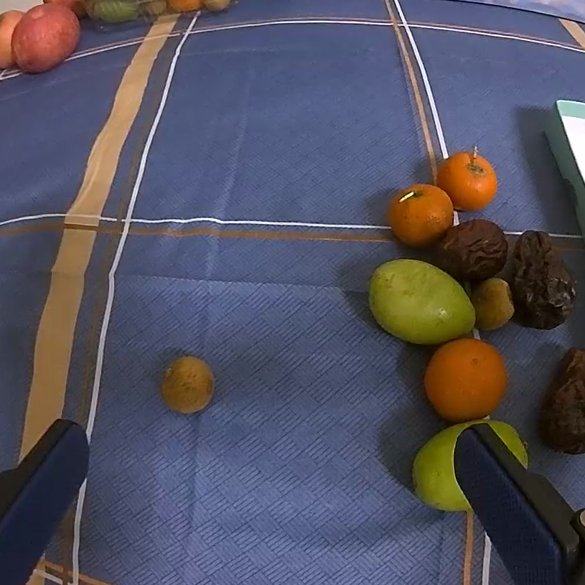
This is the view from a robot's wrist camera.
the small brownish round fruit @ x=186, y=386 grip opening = 2.4 cm.
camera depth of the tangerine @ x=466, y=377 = 17.2 cm.
